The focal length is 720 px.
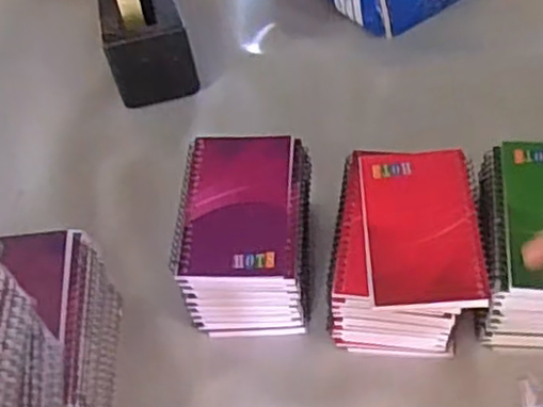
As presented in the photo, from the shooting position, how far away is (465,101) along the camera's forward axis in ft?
2.302

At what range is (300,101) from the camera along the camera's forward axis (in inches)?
26.62

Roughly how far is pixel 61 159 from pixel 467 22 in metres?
0.437

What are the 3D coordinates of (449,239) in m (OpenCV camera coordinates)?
(0.127, 0.026, 0.509)

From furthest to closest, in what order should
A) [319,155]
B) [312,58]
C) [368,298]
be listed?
[312,58] → [319,155] → [368,298]

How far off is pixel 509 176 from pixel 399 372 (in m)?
0.172

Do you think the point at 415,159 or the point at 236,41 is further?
the point at 236,41

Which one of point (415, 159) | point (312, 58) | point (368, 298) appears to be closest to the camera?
point (368, 298)

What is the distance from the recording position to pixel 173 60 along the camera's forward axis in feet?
2.227

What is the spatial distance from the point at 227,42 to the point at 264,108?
0.126 metres

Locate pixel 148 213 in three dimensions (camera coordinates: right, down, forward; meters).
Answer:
(-0.109, 0.010, 0.651)

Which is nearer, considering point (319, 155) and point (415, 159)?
point (415, 159)

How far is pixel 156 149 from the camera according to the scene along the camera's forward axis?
694mm

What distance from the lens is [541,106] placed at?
2.252 ft

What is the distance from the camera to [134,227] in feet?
2.108

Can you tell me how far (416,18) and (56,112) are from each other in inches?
14.77

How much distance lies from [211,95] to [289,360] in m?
0.282

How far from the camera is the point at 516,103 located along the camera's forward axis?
0.694 m

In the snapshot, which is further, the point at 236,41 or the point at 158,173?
the point at 236,41

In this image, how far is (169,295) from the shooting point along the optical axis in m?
0.607

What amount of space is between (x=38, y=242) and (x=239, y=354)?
0.179 metres

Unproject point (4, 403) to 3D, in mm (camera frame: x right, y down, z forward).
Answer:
(-139, 105, 376)

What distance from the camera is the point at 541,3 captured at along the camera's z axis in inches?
30.53
